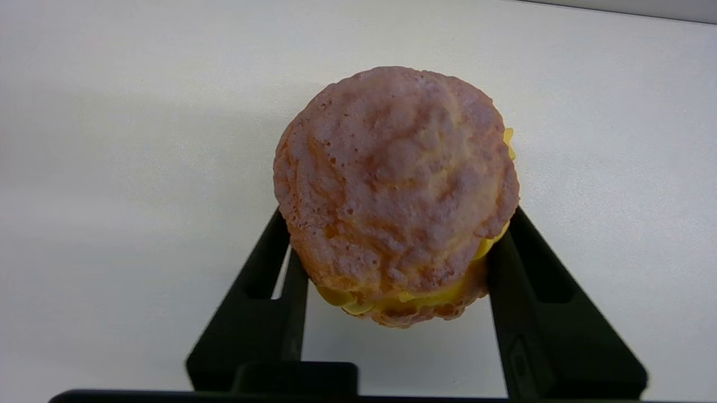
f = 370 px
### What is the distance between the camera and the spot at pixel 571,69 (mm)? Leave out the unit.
150

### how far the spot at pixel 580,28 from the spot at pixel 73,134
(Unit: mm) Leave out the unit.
215

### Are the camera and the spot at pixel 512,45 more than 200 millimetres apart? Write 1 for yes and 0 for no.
0

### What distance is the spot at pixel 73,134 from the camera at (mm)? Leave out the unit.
150

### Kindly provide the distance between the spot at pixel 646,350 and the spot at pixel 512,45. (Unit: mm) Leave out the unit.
141

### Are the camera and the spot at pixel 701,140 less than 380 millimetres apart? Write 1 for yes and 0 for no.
1

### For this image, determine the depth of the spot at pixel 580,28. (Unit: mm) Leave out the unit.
149

